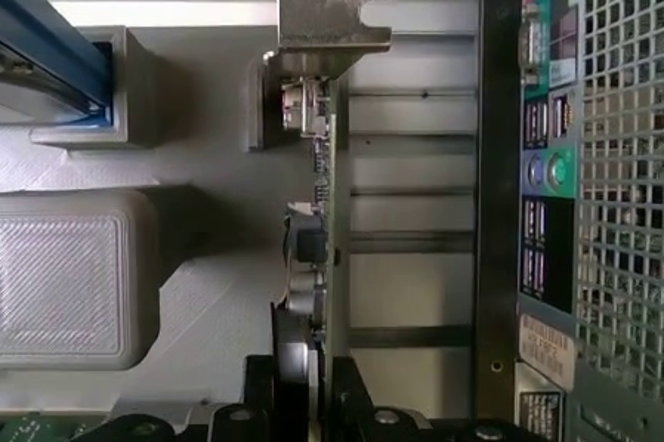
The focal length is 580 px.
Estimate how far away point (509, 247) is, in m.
0.22
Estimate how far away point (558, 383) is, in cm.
19.2
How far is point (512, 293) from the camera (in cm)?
22.1
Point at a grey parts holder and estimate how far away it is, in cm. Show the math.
Pixel: (70, 268)
Edges: (83, 191), (89, 369)
Size in the image = √((89 - 83)² + (369 - 191)²) = 178 px
Actual size ≈ 2.8 cm
Depth = focal length × actual size / size in the image = 580 × 2.8 / 178 = 9.1 cm
